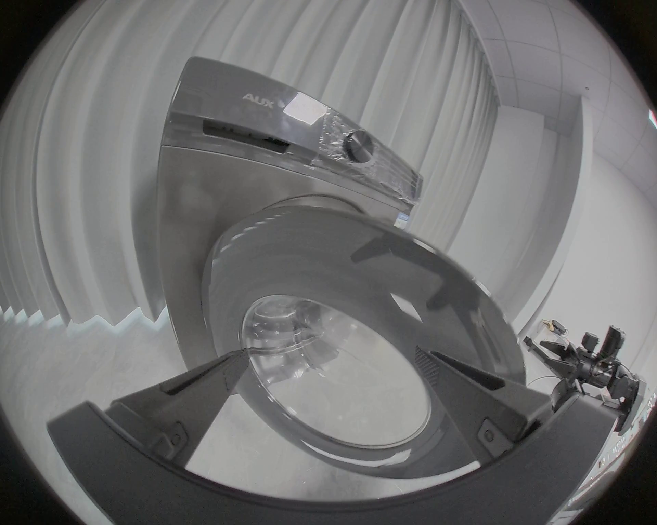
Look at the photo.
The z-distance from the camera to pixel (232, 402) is 46.7 cm.
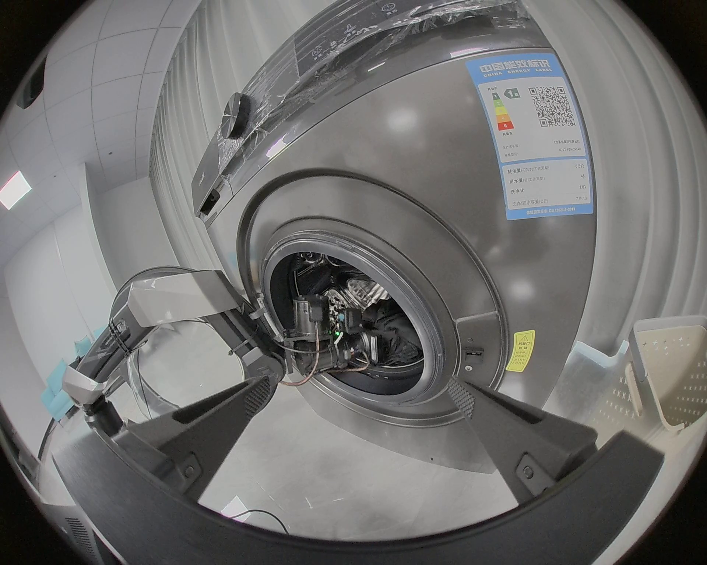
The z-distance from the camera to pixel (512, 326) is 13.1 cm.
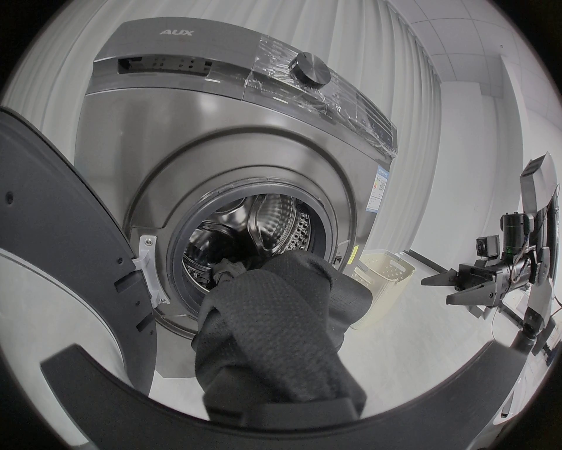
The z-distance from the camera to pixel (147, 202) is 14.9 cm.
